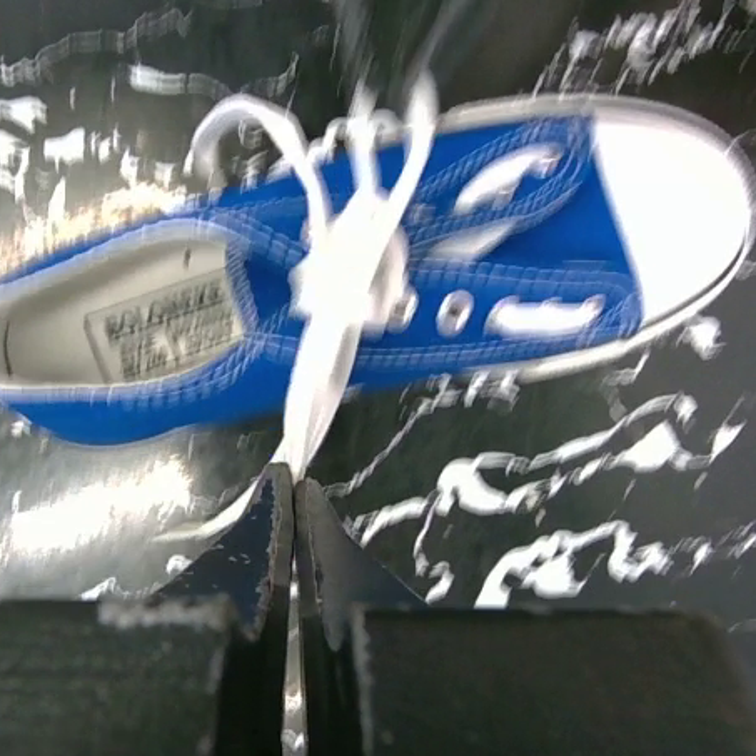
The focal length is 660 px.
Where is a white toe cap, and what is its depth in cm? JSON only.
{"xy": [680, 187], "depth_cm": 20.6}
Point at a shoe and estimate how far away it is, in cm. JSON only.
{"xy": [538, 234], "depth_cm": 19.9}
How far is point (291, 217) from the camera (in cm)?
17.5
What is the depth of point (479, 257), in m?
0.193
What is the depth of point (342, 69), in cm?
23.6
